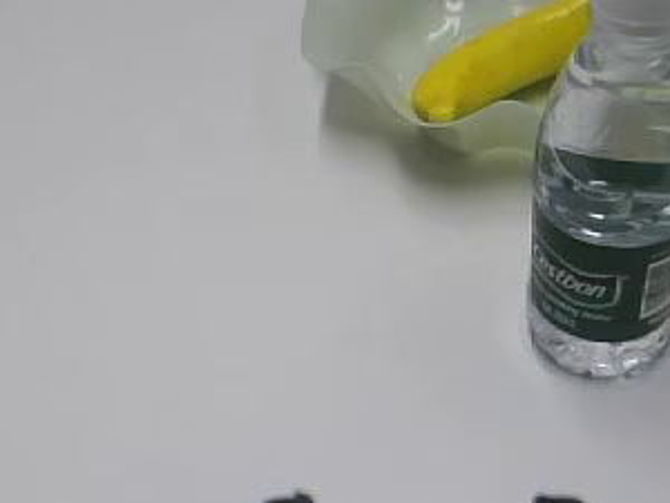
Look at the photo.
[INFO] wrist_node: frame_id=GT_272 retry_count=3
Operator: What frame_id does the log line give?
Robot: The log line gives the frame_id as GT_272.
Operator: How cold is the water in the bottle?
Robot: I can't tell the water's temperature from a photo.
Operator: Where along the depth axis is the banana seen at 539,39, counting from the camera? Measure in cm. Just the number.
Robot: 53.9
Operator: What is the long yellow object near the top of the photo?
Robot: It looks like a banana, either real or a model of one.
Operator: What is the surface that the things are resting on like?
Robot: It is a plain, smooth, light grey or whitish surface.
